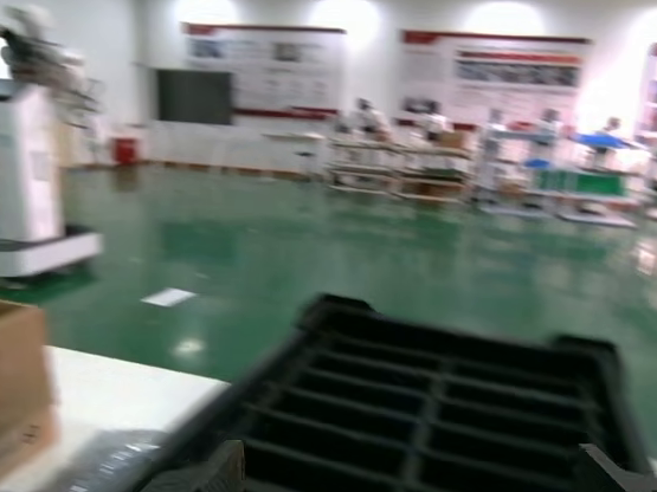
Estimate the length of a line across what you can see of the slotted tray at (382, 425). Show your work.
Actual size ≈ 33.8 cm
Edges: (198, 416), (627, 416)
Size in the image = 627 - 198 = 429 px
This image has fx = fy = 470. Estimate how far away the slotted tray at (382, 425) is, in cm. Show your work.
Distance = focal length · actual size / size in the image = 470 · 33.8 / 429 = 37.0 cm
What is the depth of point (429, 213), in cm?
637.0
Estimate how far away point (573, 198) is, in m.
5.95
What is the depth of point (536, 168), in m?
6.22
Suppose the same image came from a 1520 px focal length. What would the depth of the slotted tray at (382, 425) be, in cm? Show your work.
Distance = focal length · actual size / size in the image = 1520 · 33.8 / 429 = 119.8 cm
